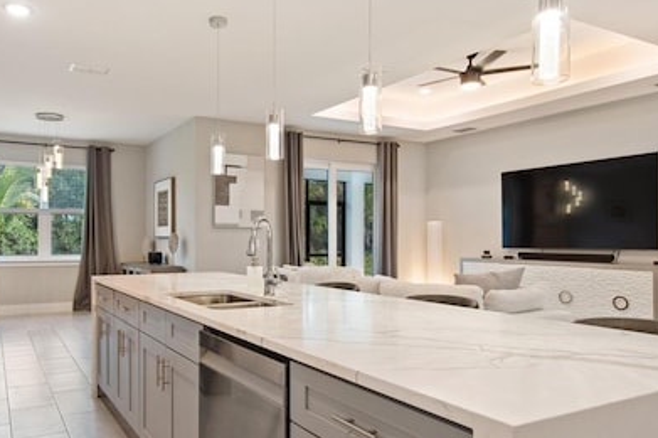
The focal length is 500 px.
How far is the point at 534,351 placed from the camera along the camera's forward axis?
143cm

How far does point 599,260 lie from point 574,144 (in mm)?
1416

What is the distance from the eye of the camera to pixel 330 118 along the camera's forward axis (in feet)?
21.6

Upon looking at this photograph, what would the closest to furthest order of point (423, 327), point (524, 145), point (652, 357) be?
point (652, 357) < point (423, 327) < point (524, 145)

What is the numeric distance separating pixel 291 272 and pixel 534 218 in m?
3.38

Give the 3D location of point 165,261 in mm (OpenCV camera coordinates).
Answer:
(-2364, 619, 6982)

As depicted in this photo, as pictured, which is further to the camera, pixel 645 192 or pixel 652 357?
pixel 645 192

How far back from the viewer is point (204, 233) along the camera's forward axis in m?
6.17

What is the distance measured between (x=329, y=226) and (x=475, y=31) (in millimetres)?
4114

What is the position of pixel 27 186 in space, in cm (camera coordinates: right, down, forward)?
(-459, -51, 707)

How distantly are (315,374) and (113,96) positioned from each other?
478cm

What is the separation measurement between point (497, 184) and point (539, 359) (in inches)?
250

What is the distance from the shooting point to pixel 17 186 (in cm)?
698

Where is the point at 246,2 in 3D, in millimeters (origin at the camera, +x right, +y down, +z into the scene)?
(-542, -1387, 3227)

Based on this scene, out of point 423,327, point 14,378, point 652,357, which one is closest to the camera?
point 652,357

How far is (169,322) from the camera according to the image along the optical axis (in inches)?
86.2

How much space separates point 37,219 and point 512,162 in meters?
6.88

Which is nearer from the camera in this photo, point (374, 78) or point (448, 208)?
point (374, 78)

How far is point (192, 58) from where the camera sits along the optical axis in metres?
4.15

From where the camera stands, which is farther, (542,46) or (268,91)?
(268,91)

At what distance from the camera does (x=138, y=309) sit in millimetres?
2580

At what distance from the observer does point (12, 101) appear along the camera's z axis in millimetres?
5152

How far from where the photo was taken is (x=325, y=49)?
4164 mm
